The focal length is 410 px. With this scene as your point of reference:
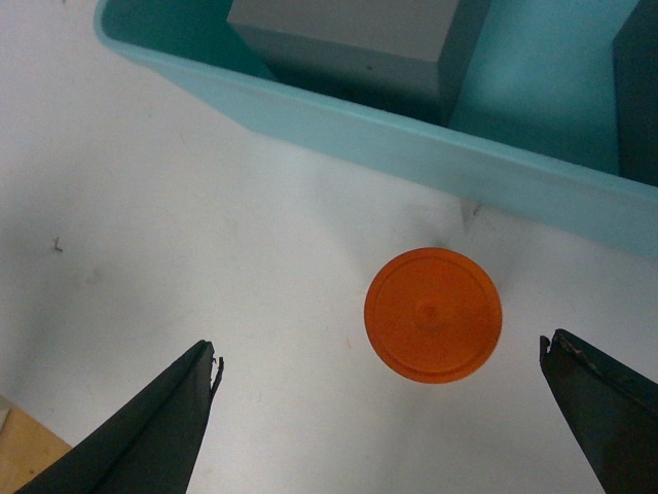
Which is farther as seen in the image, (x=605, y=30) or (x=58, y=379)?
(x=58, y=379)

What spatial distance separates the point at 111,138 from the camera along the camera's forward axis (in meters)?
0.282

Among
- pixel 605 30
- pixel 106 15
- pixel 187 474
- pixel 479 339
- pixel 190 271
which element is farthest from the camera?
pixel 190 271

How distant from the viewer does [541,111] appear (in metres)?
0.205

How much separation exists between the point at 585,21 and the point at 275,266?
0.677ft

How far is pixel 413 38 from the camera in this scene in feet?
0.474

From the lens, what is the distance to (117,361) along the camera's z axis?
26.4 centimetres

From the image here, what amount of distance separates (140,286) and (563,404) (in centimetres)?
24.6

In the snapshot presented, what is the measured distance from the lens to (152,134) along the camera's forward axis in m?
0.272

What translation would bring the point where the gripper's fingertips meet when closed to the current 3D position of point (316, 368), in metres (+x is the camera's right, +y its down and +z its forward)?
(-0.015, 0.043, 0.128)

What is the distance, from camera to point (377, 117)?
12.6cm

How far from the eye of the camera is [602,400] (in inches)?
3.19

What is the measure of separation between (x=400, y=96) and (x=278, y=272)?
118 millimetres

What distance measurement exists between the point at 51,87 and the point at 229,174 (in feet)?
0.555

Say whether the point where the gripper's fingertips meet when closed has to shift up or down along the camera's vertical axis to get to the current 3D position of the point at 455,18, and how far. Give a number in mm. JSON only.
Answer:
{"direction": "up", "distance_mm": 107}

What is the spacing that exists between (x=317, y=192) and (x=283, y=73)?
2.67 inches

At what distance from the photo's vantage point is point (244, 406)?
0.238 metres

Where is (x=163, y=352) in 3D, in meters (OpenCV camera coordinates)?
(-0.104, 0.063, 0.255)

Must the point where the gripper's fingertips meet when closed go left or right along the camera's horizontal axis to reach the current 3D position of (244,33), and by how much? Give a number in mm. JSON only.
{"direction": "left", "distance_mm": 44}

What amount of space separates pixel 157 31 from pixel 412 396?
8.40 inches

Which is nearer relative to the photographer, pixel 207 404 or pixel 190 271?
pixel 207 404

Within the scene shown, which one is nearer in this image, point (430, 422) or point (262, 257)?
point (430, 422)

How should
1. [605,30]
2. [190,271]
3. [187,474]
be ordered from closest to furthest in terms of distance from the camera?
1. [187,474]
2. [605,30]
3. [190,271]

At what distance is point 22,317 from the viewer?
0.290 meters

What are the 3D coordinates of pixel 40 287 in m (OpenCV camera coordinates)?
(-0.205, 0.025, 0.287)

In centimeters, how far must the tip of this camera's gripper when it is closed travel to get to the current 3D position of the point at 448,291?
4.8

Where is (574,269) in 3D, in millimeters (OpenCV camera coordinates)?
(120, 8, 200)
